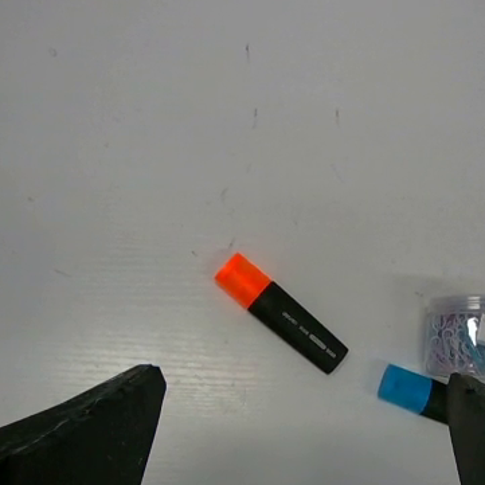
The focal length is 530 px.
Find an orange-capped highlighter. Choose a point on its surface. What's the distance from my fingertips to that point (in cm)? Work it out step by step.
Where the fingertips would meet: pixel (300, 382), depth ~ 14.9 cm
Orange-capped highlighter: pixel (243, 281), depth ~ 35.8 cm
Forward = object depth - fingertip depth = 35.8 - 14.9 = 20.9 cm
Right of the fingertips ~ -4.7 cm
Down from the fingertips ~ -4.5 cm
Total distance = sqrt(forward**2 + right**2 + down**2) = sqrt(20.9**2 + (-4.7)**2 + (-4.5)**2) = 21.9 cm
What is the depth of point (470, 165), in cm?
42.1
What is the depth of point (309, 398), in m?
0.37
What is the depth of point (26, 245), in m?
0.35
